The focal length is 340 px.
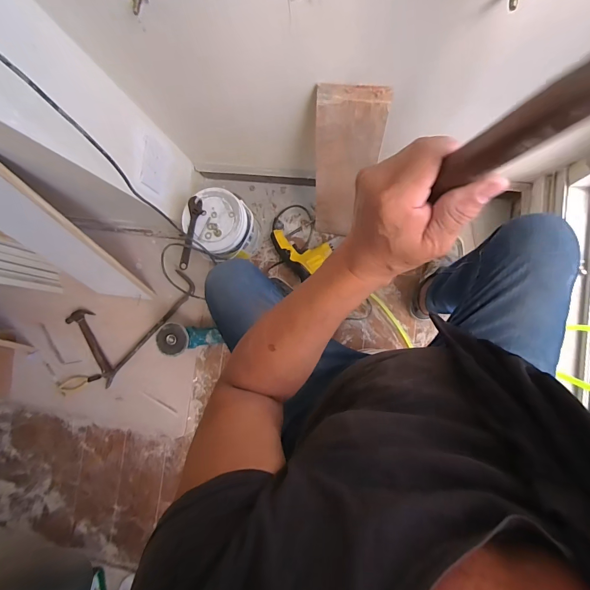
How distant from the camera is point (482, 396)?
317 mm

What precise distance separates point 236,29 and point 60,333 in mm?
1067

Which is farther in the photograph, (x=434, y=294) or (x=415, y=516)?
(x=434, y=294)

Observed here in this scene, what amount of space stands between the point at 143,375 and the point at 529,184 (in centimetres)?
126.9

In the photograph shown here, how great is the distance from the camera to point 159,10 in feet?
1.66

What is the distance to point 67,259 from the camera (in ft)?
3.16

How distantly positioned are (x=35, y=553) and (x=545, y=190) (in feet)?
6.26

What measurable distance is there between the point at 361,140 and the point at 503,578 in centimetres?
70.5

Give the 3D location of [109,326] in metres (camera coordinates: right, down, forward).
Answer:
(-0.602, 0.104, 1.097)

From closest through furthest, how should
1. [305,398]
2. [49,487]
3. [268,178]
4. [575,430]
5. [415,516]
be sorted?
[415,516] < [575,430] < [305,398] < [268,178] < [49,487]

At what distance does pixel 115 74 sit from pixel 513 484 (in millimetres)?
902

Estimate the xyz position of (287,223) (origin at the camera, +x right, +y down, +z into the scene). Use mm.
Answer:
(-24, -228, 1077)

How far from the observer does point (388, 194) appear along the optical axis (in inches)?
9.63

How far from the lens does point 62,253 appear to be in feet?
3.10

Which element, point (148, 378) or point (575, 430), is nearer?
point (575, 430)

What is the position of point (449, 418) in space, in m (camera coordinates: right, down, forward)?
(0.138, 0.110, 0.302)

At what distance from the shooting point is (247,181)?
3.611 ft

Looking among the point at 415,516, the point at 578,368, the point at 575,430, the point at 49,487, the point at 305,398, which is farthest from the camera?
the point at 49,487

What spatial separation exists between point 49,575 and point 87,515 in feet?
0.76

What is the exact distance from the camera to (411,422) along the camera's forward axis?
11.68 inches

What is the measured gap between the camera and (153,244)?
110.5 cm

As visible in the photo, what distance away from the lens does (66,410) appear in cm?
111.4

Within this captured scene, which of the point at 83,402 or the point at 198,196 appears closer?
the point at 198,196
